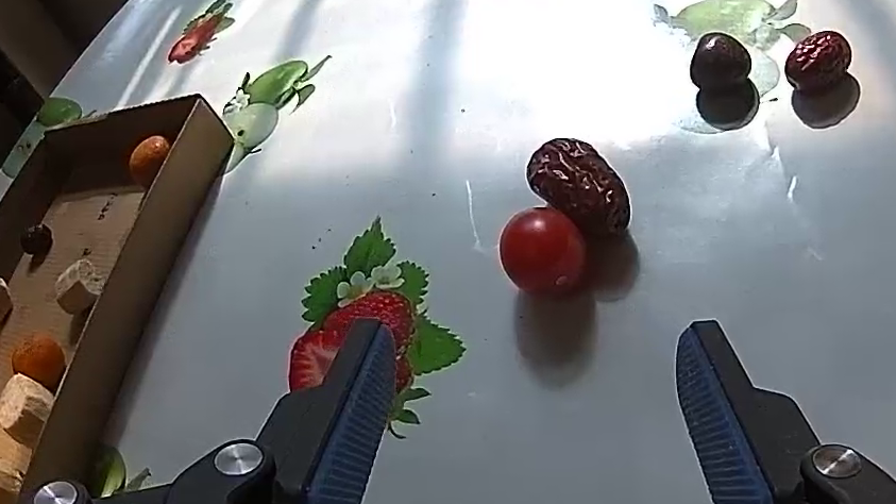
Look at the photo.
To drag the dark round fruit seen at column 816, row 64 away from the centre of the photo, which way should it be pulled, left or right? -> right
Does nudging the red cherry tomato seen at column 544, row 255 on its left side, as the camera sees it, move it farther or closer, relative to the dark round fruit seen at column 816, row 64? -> closer
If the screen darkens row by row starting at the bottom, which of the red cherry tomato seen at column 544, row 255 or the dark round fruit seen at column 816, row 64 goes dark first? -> the red cherry tomato
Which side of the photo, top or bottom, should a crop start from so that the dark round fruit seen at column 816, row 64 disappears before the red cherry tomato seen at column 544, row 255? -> top
